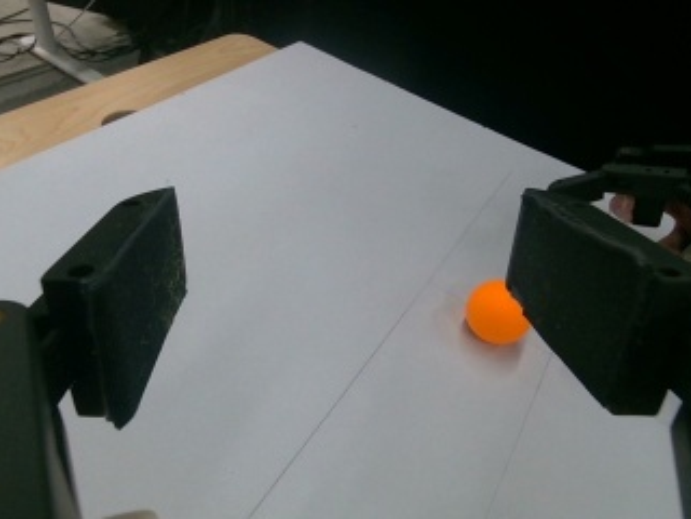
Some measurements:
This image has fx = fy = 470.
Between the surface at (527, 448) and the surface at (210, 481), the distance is 6.8 inches.
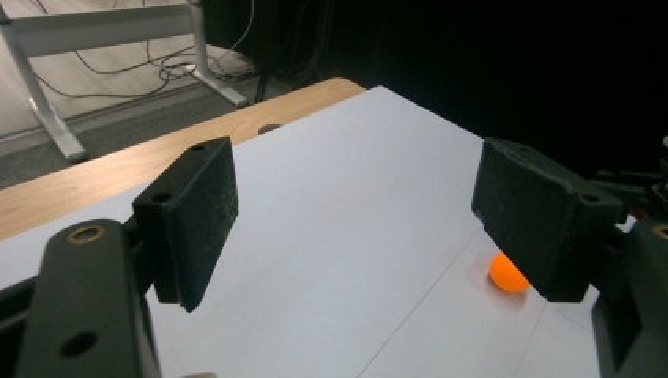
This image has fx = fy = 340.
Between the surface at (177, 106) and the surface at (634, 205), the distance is 72.9 inches.
